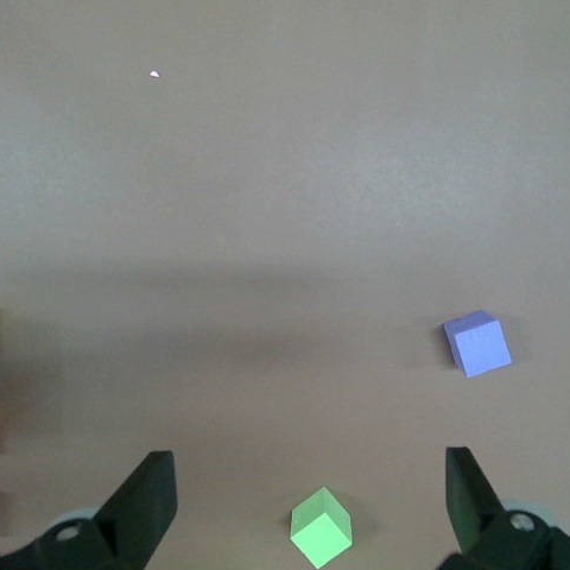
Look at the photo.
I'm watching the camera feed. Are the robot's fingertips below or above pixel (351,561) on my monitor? Above
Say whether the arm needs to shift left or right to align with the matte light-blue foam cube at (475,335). Right
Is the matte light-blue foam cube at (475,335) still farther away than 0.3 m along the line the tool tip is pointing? Yes
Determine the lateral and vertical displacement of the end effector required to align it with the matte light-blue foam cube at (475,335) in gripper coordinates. Right by 0.178 m / down by 0.046 m
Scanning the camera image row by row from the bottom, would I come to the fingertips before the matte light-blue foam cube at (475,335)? Yes
